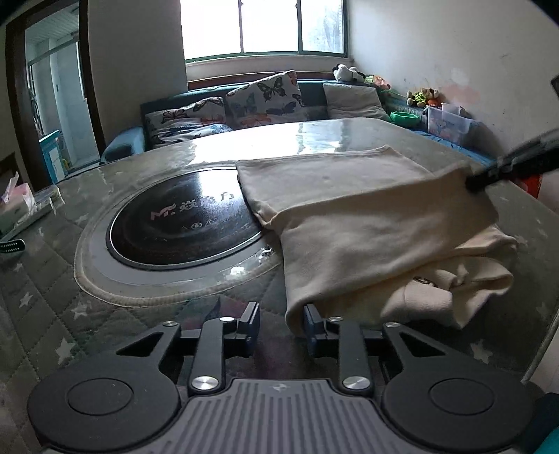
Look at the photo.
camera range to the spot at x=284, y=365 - 15 cm
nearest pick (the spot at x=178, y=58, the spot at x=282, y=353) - The spot at x=282, y=353
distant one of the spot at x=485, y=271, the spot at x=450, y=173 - The spot at x=450, y=173
